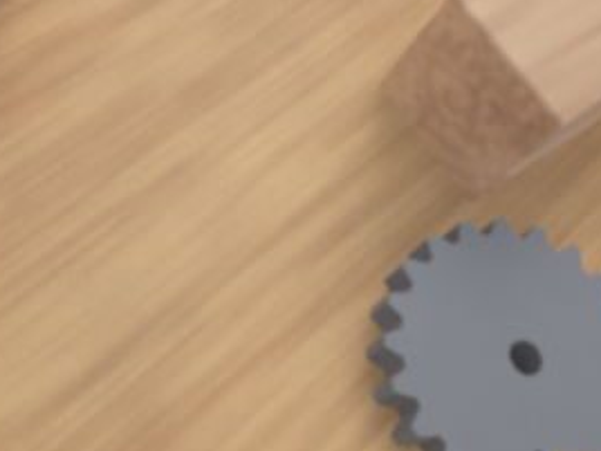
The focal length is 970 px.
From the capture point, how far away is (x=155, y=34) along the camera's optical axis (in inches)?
7.33

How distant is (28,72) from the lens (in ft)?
0.569

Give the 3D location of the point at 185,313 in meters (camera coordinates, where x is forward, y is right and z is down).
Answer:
(0.166, -0.020, 0.015)

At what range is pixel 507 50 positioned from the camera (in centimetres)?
17.0

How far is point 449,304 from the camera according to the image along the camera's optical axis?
0.574ft

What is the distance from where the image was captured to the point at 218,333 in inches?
6.57

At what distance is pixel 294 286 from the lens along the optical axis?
175mm

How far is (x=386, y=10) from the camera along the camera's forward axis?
208 mm

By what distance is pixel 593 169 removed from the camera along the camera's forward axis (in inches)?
8.24

